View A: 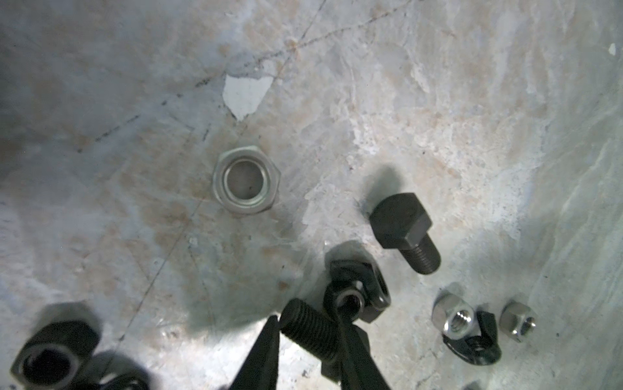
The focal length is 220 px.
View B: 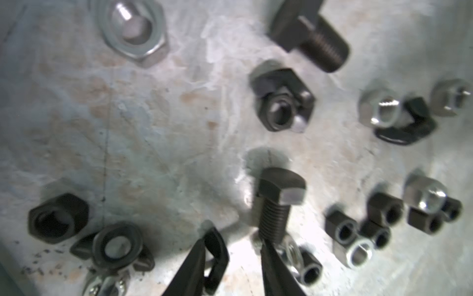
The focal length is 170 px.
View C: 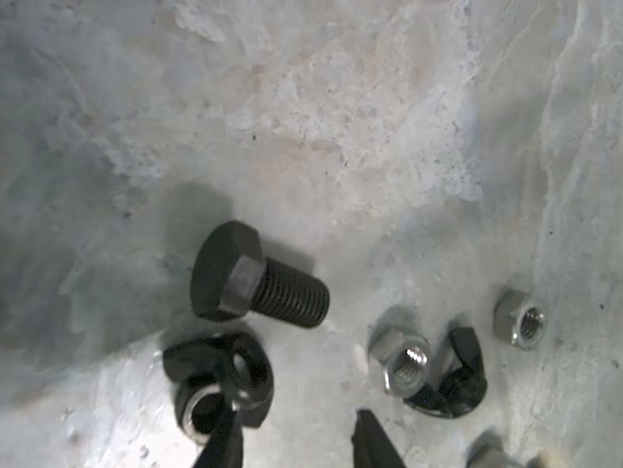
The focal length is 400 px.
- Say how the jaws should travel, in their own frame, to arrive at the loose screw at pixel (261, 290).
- left 1 centimetre, up 2 centimetres and forward 3 centimetres
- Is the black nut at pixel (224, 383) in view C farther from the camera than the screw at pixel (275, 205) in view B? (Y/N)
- Y
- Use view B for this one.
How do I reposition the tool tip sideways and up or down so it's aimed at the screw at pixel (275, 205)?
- right 2 centimetres and up 2 centimetres
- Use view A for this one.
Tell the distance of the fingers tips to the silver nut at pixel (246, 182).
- 6 centimetres
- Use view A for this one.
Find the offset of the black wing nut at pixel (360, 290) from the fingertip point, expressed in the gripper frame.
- right 3 centimetres, up 0 centimetres and forward 1 centimetre
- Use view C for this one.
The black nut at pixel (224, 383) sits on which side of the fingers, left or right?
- left
